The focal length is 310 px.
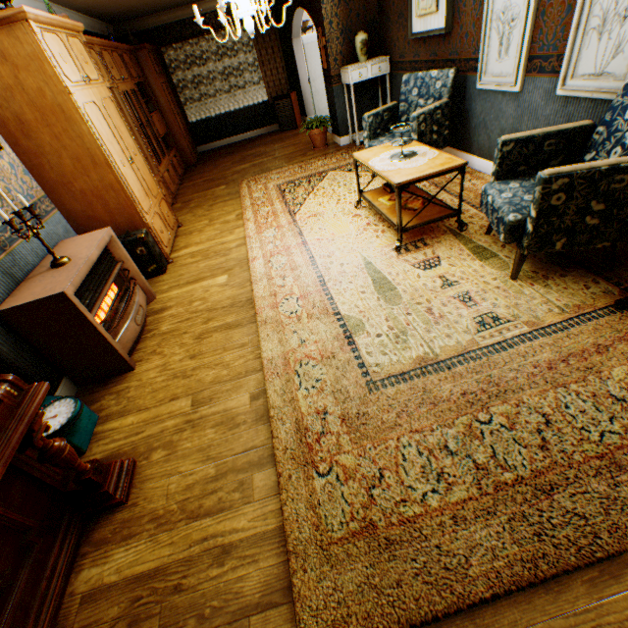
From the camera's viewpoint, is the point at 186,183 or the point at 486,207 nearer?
the point at 486,207

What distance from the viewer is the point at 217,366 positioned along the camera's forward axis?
8.66 feet

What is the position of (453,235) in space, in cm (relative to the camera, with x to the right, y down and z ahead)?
(147, -83, 330)

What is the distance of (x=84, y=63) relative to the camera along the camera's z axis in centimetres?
364

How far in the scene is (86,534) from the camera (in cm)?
183

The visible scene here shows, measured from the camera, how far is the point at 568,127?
2.51 m

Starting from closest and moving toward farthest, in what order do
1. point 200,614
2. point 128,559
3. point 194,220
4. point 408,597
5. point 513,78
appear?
point 408,597 < point 200,614 < point 128,559 < point 513,78 < point 194,220

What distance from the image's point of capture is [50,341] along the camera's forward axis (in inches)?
97.2

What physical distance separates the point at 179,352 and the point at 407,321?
2041 mm

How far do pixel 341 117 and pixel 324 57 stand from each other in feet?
3.54

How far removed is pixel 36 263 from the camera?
9.17ft

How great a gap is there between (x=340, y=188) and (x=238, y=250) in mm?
1998

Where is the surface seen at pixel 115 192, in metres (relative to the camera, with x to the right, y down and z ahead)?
(-2.32, -1.42, 3.67)

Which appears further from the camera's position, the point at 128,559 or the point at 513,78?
the point at 513,78

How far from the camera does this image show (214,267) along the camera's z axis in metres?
3.98

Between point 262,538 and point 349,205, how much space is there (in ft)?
13.0

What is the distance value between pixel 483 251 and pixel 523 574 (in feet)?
8.15

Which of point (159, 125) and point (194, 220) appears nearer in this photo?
point (194, 220)

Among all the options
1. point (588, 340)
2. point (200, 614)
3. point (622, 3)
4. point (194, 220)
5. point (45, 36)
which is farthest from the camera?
point (194, 220)

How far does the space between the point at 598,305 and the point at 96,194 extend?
494 cm

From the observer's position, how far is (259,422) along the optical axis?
2.15m

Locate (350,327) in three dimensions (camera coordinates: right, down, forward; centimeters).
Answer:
(31, 11, 261)

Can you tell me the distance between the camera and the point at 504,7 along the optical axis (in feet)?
10.8
